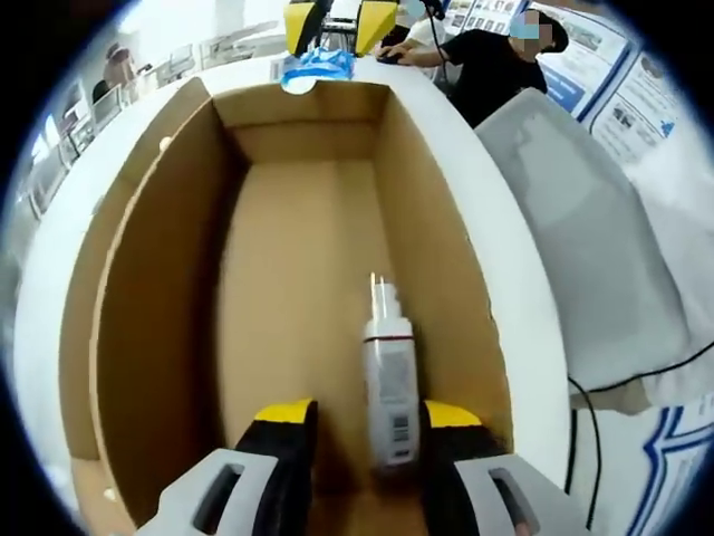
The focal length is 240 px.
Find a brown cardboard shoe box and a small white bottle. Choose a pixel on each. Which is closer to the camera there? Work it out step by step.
Brown cardboard shoe box: pixel (237, 240), depth ≈ 16.3 cm
Small white bottle: pixel (391, 356), depth ≈ 10.6 cm
Depths: 10.6 < 16.3
Closer to the camera: small white bottle
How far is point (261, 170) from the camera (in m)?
0.19
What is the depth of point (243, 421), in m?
0.12
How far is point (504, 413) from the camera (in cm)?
6.8
